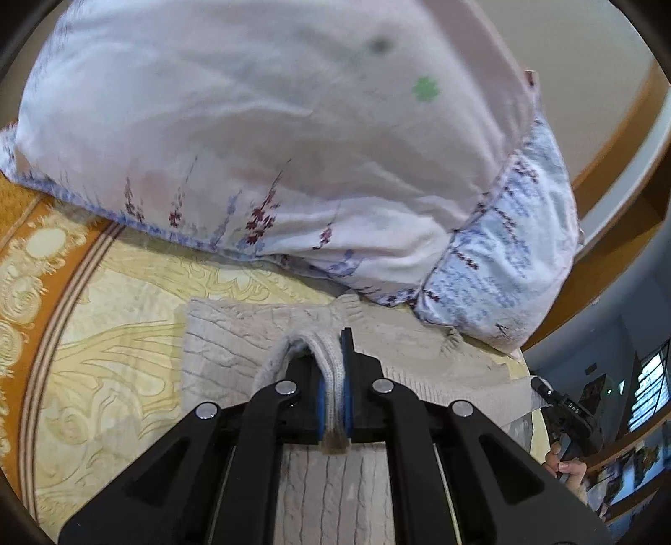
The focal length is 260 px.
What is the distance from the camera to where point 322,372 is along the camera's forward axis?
0.290 feet

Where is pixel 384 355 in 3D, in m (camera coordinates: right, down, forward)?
(0.051, 0.084, 0.248)

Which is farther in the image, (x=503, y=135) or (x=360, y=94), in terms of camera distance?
(x=503, y=135)

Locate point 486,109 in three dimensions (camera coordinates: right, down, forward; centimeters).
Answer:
(14.6, -15.7, 17.8)

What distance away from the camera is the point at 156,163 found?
0.393ft

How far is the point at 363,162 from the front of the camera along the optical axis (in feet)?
0.571

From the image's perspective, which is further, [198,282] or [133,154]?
[198,282]

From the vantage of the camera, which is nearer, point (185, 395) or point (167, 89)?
point (167, 89)

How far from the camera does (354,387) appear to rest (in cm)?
8.0

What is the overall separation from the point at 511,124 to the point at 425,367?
30.4 cm

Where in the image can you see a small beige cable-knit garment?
(235, 340)

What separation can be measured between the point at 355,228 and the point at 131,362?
200mm

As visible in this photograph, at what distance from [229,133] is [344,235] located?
12.4 cm

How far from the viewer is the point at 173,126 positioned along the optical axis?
0.108 meters

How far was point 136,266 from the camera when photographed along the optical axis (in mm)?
156

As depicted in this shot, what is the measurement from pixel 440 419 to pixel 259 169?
0.536 feet

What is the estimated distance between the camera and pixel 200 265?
19.5cm

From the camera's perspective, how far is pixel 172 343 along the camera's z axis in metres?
0.144
